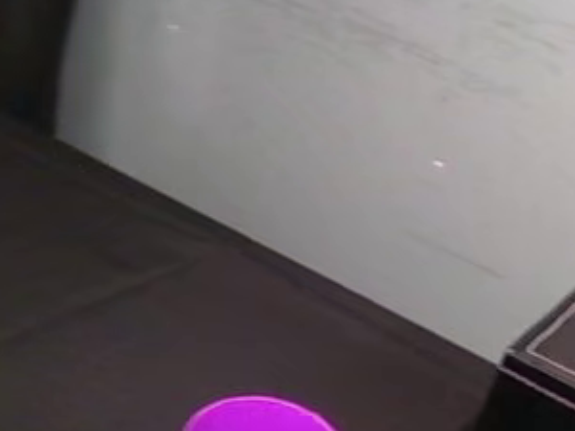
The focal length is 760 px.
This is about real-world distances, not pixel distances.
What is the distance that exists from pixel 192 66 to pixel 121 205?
391 millimetres

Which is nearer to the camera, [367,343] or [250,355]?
[250,355]

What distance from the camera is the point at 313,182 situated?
0.922m

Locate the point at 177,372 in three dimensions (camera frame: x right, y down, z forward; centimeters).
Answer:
(-6.5, 9.5, 45.5)

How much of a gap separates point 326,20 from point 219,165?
24.4cm

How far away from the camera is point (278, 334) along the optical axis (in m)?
0.518

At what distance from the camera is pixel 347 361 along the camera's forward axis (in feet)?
1.652

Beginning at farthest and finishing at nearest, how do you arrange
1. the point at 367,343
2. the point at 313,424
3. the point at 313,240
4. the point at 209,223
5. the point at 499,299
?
1. the point at 313,240
2. the point at 499,299
3. the point at 209,223
4. the point at 367,343
5. the point at 313,424

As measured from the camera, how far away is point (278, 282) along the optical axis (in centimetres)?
58.5

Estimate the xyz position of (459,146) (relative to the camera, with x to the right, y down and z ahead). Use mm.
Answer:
(182, -73, 798)

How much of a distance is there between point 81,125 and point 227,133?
27.3 cm

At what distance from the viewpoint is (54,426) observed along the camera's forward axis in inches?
15.54

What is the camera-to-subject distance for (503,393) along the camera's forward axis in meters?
0.369

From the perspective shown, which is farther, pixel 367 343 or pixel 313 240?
pixel 313 240

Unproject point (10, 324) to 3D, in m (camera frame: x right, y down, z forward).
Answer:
(-0.165, 0.067, 0.471)

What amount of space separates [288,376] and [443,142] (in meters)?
0.415

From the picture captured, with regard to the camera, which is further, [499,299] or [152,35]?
[152,35]

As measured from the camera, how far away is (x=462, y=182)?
0.803 metres

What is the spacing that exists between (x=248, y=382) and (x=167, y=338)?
64 mm

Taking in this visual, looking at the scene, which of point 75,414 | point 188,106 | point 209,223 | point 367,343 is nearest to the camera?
point 75,414

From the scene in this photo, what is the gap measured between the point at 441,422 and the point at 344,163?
0.473 m

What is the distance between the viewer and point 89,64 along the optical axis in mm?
1113

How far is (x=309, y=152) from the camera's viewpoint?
3.010 ft
